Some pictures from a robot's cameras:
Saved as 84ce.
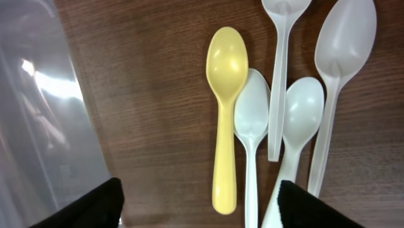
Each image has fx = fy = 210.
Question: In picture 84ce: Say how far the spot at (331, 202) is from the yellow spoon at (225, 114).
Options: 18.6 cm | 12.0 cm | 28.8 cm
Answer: 12.0 cm

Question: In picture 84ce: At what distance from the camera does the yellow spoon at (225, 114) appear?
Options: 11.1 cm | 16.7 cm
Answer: 16.7 cm

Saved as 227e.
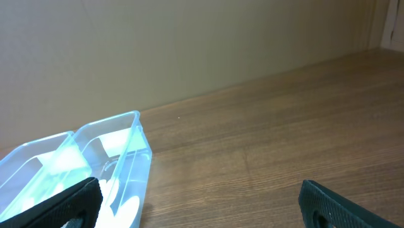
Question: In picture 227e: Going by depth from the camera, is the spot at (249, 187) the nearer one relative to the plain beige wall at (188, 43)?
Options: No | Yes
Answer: Yes

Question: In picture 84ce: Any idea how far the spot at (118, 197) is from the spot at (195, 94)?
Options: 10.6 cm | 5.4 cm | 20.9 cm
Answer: 10.6 cm

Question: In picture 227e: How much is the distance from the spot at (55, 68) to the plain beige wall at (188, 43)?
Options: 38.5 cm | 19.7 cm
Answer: 38.5 cm

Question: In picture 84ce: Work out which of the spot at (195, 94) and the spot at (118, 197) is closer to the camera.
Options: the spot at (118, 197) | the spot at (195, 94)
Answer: the spot at (118, 197)

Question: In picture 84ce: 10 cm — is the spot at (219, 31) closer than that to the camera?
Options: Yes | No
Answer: No

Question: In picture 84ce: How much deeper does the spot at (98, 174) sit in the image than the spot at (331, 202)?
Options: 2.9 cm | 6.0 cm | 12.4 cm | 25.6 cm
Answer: 2.9 cm

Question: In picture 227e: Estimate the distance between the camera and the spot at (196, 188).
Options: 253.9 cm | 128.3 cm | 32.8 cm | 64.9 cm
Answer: 32.8 cm

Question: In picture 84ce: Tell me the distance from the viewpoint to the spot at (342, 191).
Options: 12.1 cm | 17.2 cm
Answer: 17.2 cm

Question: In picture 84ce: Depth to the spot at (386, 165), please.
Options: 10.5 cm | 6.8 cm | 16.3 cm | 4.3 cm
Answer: 16.3 cm

